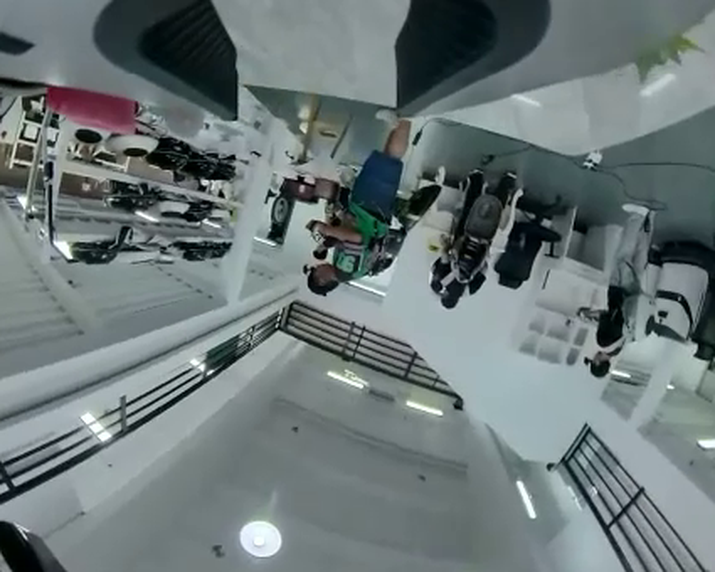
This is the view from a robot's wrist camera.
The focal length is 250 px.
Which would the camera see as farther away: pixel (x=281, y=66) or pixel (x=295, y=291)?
Pixel (x=295, y=291)
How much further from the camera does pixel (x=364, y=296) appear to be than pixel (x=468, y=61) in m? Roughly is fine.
4.9 m
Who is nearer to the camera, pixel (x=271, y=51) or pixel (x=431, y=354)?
Pixel (x=271, y=51)
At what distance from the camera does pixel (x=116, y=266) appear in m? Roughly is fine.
2.7 m
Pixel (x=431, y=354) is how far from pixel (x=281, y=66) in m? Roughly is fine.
3.6 m
